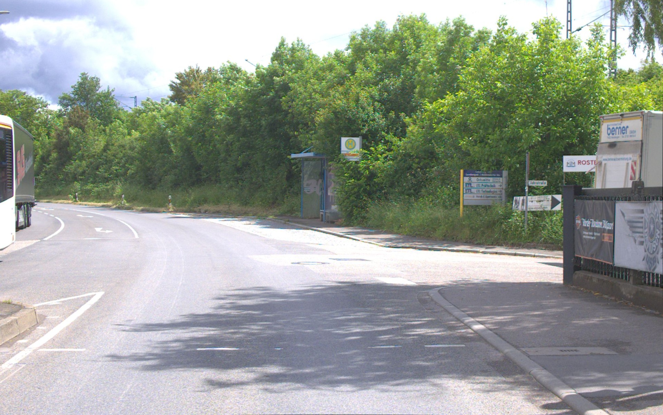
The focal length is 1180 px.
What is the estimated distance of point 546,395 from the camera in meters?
8.56

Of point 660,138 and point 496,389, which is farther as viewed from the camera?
point 660,138

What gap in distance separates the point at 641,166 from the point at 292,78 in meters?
36.2

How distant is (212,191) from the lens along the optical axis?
74990 mm

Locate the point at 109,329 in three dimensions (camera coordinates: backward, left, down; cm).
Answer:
(-1237, 229, 131)

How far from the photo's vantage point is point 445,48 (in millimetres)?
41894

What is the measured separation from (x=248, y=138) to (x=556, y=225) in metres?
32.2

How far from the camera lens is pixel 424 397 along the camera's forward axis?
851 cm

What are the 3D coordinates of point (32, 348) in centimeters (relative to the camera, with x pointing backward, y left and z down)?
(-1095, 275, 134)

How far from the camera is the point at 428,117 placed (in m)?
45.7

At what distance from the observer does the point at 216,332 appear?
39.9 feet

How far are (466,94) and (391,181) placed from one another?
5429mm

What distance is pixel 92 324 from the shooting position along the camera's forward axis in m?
12.9

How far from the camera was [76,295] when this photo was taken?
643 inches

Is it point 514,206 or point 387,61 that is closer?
point 514,206

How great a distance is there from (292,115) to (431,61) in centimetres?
1464

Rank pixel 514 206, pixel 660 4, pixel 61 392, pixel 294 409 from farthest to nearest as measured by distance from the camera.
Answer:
pixel 514 206, pixel 660 4, pixel 61 392, pixel 294 409

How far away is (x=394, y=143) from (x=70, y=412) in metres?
38.6

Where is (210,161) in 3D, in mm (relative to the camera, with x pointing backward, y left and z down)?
(-77352, 7772, -2721)

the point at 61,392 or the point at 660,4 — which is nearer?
the point at 61,392

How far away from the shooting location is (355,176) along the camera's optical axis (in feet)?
149

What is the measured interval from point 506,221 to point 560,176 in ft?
7.92

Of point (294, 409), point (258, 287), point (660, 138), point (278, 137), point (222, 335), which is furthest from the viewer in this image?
point (278, 137)
